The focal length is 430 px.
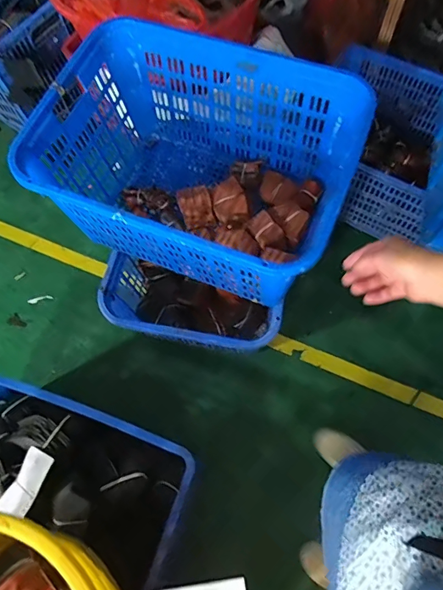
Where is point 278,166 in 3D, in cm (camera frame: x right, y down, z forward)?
(14.9, -33.4, 112.1)

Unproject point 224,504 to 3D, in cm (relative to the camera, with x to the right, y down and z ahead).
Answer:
(0.8, 57.3, 118.4)

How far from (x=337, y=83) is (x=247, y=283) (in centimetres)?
43.2

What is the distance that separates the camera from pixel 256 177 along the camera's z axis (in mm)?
1118

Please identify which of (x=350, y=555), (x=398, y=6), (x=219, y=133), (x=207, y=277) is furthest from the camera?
(x=398, y=6)

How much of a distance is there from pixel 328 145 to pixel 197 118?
338 mm

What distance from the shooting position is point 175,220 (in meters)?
1.08

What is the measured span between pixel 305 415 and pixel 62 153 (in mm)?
951

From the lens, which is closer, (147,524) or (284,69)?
(284,69)

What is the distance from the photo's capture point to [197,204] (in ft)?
3.38

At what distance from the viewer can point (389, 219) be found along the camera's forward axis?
1.32 metres

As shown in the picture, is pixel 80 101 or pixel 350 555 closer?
pixel 350 555

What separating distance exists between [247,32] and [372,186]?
0.55 m

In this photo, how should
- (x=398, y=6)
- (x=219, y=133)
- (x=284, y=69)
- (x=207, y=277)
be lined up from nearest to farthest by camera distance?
(x=284, y=69) < (x=207, y=277) < (x=219, y=133) < (x=398, y=6)

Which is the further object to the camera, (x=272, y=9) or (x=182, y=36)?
(x=272, y=9)

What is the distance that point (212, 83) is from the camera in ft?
3.22

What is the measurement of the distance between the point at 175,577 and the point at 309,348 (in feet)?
2.27

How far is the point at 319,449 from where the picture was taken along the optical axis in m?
1.19

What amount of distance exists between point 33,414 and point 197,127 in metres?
0.84

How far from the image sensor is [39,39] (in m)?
1.36

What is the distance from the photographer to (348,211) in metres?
1.39

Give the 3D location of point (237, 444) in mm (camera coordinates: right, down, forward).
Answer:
(46, 439, 1269)

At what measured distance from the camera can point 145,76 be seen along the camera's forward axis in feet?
3.40
